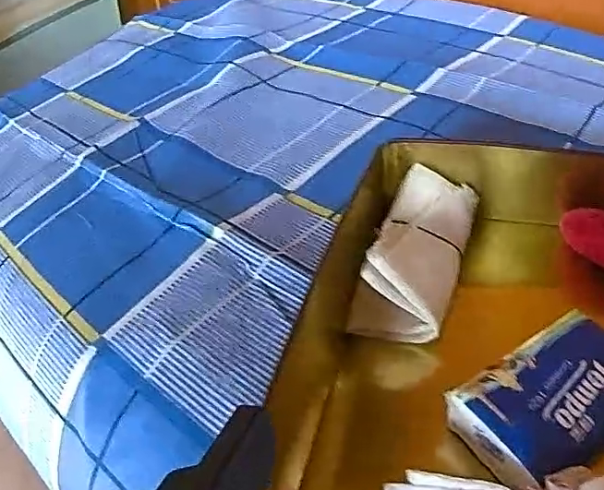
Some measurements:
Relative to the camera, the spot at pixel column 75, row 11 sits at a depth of 119.8 inches.
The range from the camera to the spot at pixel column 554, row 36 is 20.1 inches.
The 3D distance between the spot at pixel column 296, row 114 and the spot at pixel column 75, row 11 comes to 127.0 inches.
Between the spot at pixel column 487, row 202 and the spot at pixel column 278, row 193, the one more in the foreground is the spot at pixel column 487, row 202.
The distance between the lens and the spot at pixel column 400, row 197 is 11.9 inches.
